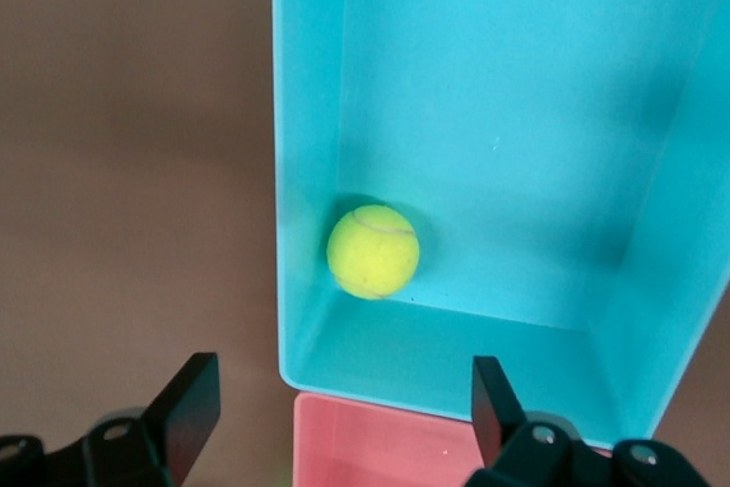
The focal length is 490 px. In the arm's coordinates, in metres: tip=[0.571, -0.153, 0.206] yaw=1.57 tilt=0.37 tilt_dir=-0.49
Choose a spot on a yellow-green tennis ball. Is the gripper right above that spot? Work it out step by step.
Yellow-green tennis ball: at (373, 251)
Where the gripper would land: (414, 155)
Offset right in the image ≈ -0.020 m
Offset up in the image ≈ -0.048 m
Image right, in the arm's axes = (cos(yaw), sin(yaw)) = (cos(1.57), sin(1.57)) = (0.001, 1.000)
Image up, in the arm's axes = (-sin(yaw), cos(yaw)) = (-1.000, 0.001)
Move = offset right × image right + offset up × image up = -0.020 × (0.001, 1.000) + (-0.048) × (-1.000, 0.001) = (0.048, -0.020) m
Goal = tip + move = (0.571, -0.153) + (0.048, -0.020) = (0.619, -0.173) m
Length of the move = √(0.048² + (-0.020)²) = 0.052 m
Lined up (within 0.02 m)? 0.052 ≥ 0.02, so no
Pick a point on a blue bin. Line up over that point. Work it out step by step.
Blue bin: at (538, 69)
Where the gripper would land: (414, 155)
Offset right in the image ≈ 0.076 m
Offset up in the image ≈ 0.062 m
Image right, in the arm's axes = (cos(yaw), sin(yaw)) = (cos(1.57), sin(1.57)) = (0.001, 1.000)
Image up, in the arm's axes = (-sin(yaw), cos(yaw)) = (-1.000, 0.001)
Move = offset right × image right + offset up × image up = 0.076 × (0.001, 1.000) + 0.062 × (-1.000, 0.001) = (-0.062, 0.076) m
Goal = tip + move = (0.571, -0.153) + (-0.062, 0.076) = (0.509, -0.077) m
Length of the move = √((-0.062)² + 0.076²) = 0.098 m
Lined up before moving (within 0.02 m)? 0.098 ≥ 0.02, so no
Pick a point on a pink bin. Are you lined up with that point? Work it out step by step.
Pink bin: at (357, 449)
Where the gripper would land: (414, 155)
Offset right in the image ≈ -0.053 m
Offset up in the image ≈ -0.324 m
Image right, in the arm's axes = (cos(yaw), sin(yaw)) = (cos(1.57), sin(1.57)) = (0.001, 1.000)
Image up, in the arm's axes = (-sin(yaw), cos(yaw)) = (-1.000, 0.001)
Move = offset right × image right + offset up × image up = -0.053 × (0.001, 1.000) + (-0.324) × (-1.000, 0.001) = (0.324, -0.053) m
Goal = tip + move = (0.571, -0.153) + (0.324, -0.053) = (0.895, -0.206) m
Length of the move = √(0.324² + (-0.053)²) = 0.328 m
Lined up (within 0.02 m)? 0.328 ≥ 0.02, so no
